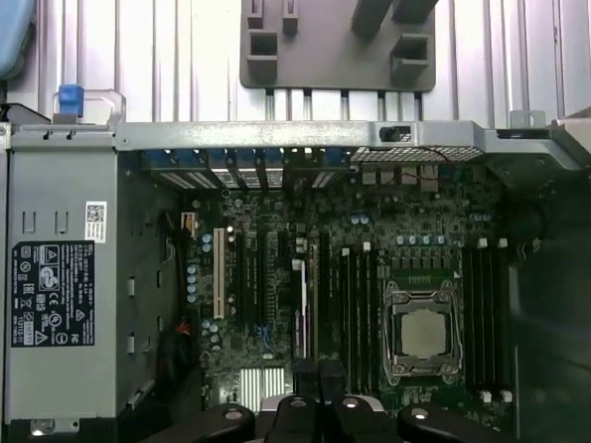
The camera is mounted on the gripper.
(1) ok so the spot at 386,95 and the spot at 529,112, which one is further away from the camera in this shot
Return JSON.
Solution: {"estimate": "spot at 386,95"}
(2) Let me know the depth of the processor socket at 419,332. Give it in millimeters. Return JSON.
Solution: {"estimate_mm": 381}
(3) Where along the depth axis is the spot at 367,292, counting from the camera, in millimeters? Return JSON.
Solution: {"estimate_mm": 388}
